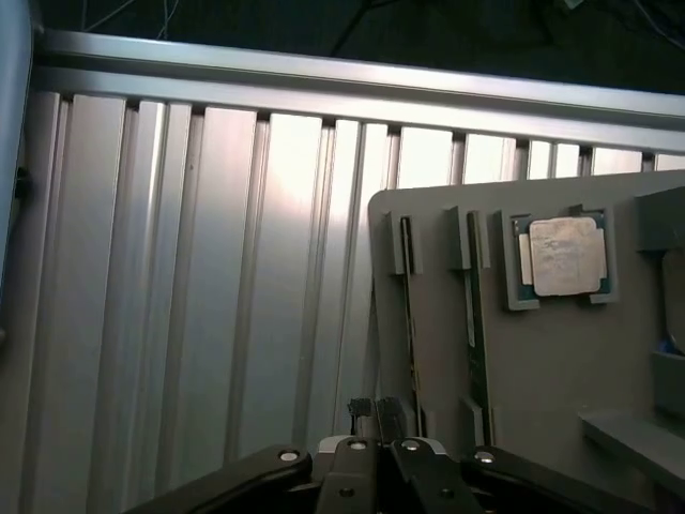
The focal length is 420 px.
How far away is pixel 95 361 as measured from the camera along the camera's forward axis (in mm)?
249

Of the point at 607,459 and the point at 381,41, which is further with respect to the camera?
the point at 381,41

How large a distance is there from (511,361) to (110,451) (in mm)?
243

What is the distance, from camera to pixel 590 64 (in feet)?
3.640

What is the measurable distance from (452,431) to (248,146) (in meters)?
0.207

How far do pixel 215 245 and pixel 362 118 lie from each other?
118 mm

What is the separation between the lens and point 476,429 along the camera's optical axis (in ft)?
0.744

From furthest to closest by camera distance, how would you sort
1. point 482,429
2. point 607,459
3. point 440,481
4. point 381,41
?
point 381,41 → point 607,459 → point 482,429 → point 440,481

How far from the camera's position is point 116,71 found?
0.838 ft

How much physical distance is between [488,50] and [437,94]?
1.009 metres

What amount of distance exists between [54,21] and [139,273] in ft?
4.105

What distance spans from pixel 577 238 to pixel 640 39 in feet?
4.140

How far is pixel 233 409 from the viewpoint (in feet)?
0.818

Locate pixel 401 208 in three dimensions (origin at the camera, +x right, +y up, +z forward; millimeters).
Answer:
(36, 32, 249)

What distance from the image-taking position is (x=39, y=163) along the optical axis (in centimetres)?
25.1

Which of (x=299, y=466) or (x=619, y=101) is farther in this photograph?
(x=619, y=101)

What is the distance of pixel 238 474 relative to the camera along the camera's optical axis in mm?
88

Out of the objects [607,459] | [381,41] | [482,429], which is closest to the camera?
[482,429]

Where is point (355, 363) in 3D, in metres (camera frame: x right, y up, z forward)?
(0.009, -0.060, 0.251)

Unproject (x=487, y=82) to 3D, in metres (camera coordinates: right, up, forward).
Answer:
(0.090, 0.111, 0.258)

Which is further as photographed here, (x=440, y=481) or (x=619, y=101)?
(x=619, y=101)

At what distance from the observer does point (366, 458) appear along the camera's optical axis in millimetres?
95

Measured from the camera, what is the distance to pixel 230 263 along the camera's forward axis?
25.2 cm
